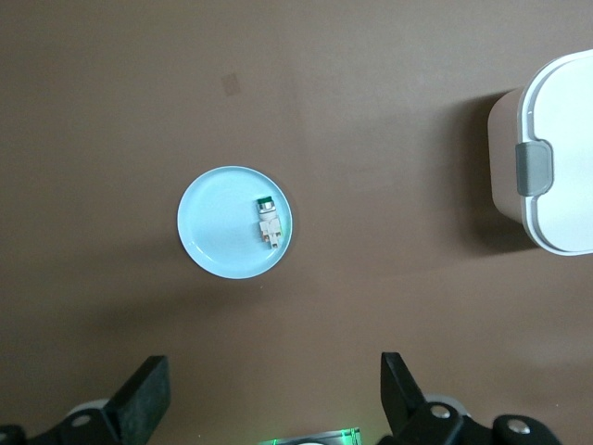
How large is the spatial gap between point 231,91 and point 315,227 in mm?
250

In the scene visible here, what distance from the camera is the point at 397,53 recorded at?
534 millimetres

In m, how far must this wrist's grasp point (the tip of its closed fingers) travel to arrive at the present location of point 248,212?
0.43

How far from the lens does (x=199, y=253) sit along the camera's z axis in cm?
59.6

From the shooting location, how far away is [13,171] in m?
0.58

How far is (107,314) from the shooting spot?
0.63m

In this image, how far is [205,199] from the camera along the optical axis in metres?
0.58

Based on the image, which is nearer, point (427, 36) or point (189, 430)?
point (427, 36)

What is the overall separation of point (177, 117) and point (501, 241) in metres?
0.56

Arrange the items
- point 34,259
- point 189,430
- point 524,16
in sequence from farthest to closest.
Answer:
point 189,430 > point 34,259 > point 524,16

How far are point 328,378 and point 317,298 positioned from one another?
159 mm

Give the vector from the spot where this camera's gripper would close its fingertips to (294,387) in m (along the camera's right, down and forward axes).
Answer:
(0.000, 0.234, 0.491)

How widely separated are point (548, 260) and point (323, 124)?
0.44 metres

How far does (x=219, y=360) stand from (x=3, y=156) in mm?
490

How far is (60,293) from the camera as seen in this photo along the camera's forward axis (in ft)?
2.03

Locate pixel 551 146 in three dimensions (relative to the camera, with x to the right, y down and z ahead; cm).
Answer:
(29.4, -9.3, 41.4)

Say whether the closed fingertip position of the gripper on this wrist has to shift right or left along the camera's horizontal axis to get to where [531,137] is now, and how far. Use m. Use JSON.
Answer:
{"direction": "right", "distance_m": 0.282}

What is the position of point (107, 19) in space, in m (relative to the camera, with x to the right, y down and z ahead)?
(-0.285, -0.308, 0.528)

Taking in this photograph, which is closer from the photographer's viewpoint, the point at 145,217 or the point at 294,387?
the point at 145,217

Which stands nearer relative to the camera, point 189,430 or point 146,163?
point 146,163

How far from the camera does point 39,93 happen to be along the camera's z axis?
0.55 m

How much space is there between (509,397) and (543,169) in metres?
0.46

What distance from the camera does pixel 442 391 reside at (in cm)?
65.4

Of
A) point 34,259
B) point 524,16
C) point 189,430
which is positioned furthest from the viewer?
point 189,430

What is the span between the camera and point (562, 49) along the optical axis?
531 millimetres

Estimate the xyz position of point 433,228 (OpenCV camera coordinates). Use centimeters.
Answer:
(22.0, 0.4, 59.1)

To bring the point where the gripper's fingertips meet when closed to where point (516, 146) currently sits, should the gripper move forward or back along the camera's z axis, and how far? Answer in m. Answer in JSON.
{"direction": "forward", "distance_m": 0.264}
